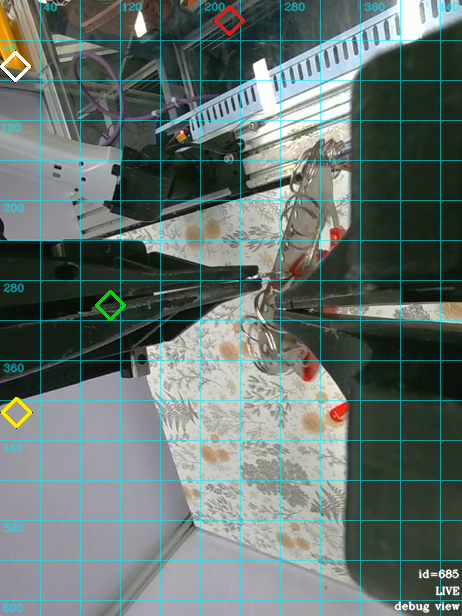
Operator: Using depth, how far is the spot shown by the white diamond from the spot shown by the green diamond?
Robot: Around 30.3 inches.
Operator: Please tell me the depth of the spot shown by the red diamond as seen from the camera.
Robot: Around 18.4 inches.
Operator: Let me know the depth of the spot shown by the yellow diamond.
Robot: Around 25.7 inches.
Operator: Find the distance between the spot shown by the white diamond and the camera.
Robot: Around 26.9 inches.
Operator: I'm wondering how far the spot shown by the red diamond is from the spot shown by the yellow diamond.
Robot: Around 27.2 inches.
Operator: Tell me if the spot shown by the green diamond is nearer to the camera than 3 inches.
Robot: No.
